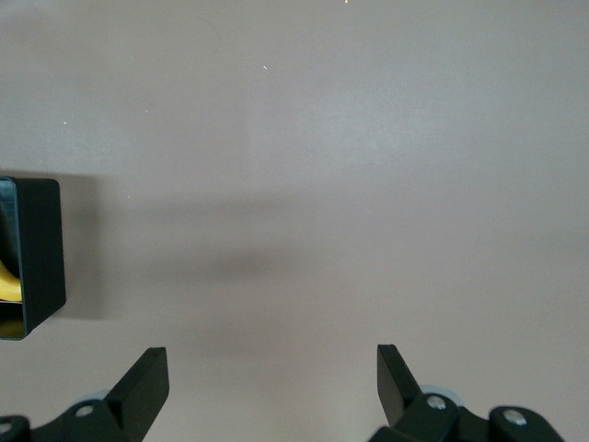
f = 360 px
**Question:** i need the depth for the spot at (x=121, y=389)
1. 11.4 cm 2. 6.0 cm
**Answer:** 1

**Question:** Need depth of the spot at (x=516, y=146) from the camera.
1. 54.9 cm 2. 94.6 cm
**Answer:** 1

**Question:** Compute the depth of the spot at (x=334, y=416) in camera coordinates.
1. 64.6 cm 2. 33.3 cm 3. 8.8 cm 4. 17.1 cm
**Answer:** 1

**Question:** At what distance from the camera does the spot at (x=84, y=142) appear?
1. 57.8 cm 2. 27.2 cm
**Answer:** 1

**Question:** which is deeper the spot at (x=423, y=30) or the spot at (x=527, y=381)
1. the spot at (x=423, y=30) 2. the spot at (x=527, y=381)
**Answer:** 2

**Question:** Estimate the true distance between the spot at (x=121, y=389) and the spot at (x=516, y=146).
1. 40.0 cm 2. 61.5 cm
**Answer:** 2

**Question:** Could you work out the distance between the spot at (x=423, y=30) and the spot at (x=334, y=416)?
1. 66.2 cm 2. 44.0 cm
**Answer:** 1

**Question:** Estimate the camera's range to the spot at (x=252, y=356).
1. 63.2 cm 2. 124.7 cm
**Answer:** 1

